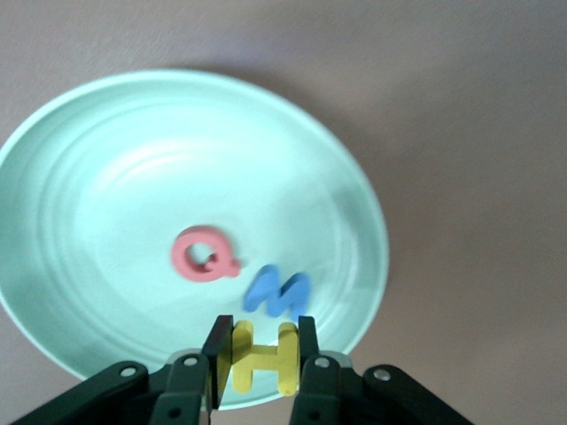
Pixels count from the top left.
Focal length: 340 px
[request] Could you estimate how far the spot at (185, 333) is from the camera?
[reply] approx. 22.0 centimetres
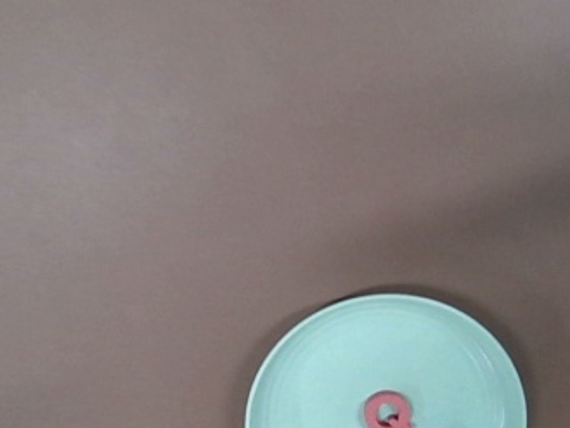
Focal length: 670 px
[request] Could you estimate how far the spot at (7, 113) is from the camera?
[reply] approx. 46.9 centimetres
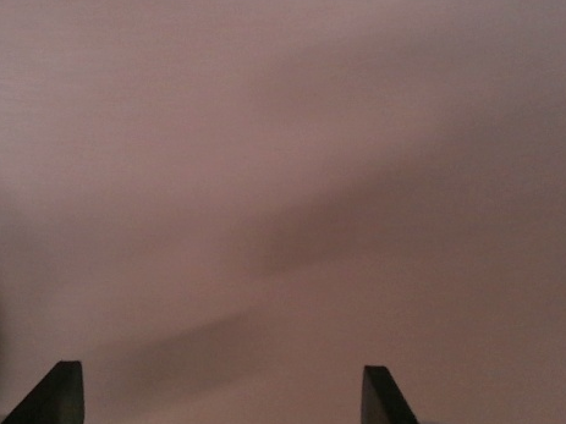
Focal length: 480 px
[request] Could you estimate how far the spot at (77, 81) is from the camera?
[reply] approx. 21.0 centimetres
